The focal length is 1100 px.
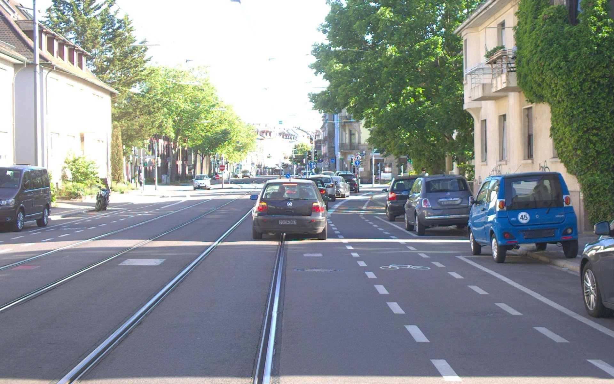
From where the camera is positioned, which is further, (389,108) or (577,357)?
(389,108)

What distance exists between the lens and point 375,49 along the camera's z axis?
47153 mm

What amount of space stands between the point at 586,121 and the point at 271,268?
11.6m

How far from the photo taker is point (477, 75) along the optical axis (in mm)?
40580

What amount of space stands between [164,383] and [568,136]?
21003 mm

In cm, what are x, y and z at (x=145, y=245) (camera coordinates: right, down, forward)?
(-341, 122, 2350)

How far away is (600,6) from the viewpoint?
25.6m

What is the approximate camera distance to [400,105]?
147 feet

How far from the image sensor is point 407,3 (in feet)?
147

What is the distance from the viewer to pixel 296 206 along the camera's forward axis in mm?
24000

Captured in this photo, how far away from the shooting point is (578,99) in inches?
1031

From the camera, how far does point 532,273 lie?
55.6 feet

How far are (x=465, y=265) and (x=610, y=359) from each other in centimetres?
934

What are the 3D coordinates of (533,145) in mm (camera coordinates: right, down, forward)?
(6839, -1273, 32809)

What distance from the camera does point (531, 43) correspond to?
97.7 ft

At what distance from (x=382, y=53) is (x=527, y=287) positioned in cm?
3130

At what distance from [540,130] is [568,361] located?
24.0 meters

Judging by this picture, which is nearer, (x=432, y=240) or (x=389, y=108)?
(x=432, y=240)

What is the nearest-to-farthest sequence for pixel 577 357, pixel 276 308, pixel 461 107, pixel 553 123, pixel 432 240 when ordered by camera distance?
pixel 577 357, pixel 276 308, pixel 432 240, pixel 553 123, pixel 461 107

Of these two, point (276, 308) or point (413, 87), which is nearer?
point (276, 308)

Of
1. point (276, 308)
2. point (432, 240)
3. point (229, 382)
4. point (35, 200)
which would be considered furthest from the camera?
point (35, 200)

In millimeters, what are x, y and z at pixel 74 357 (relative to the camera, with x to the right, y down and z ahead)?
(-1947, 1419, 9260)

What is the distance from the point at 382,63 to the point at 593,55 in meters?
19.8
